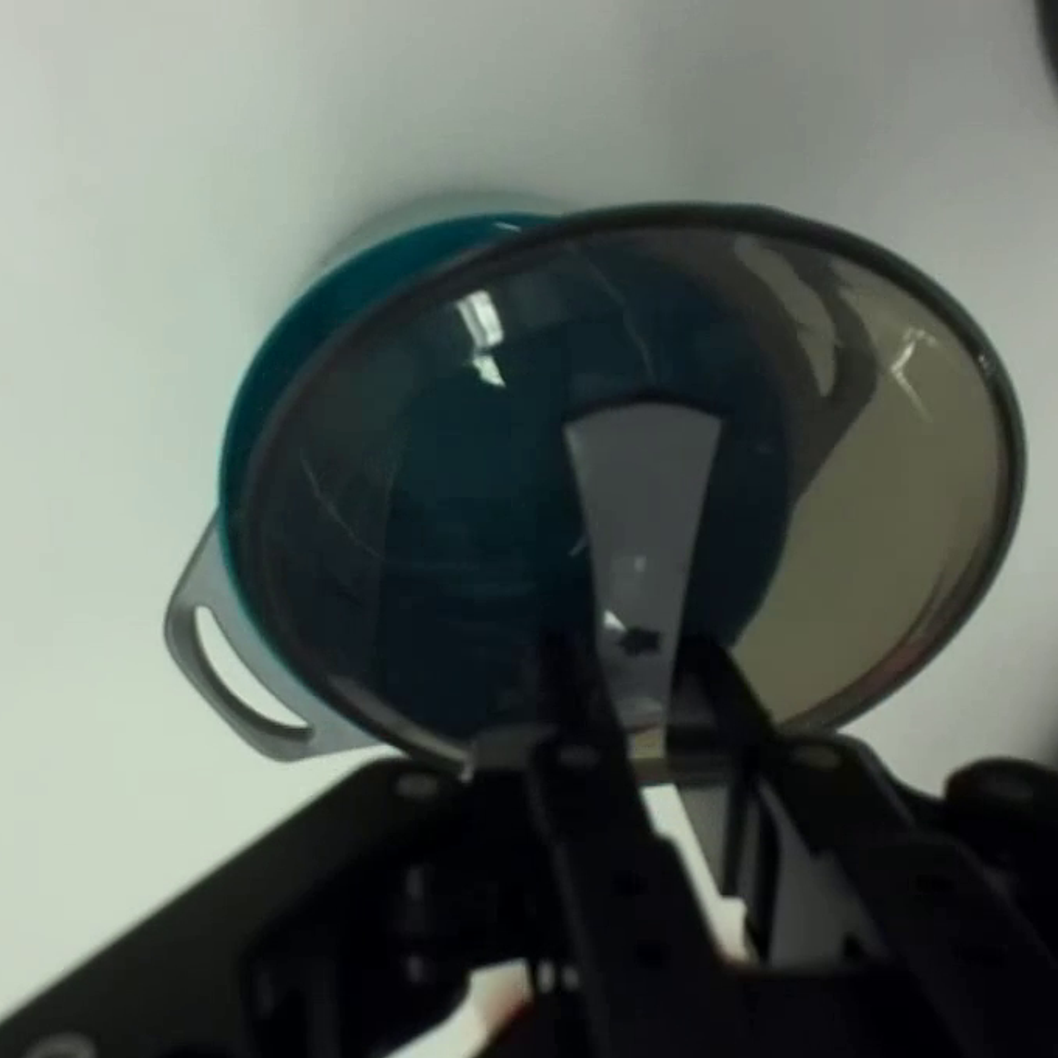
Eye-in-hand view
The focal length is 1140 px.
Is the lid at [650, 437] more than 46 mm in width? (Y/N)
Y.

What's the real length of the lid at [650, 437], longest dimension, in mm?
It comes to about 117 mm.

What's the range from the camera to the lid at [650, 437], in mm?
163 mm.

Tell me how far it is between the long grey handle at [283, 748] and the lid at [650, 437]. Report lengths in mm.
approx 119 mm

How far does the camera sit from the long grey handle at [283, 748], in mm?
246 mm or so.

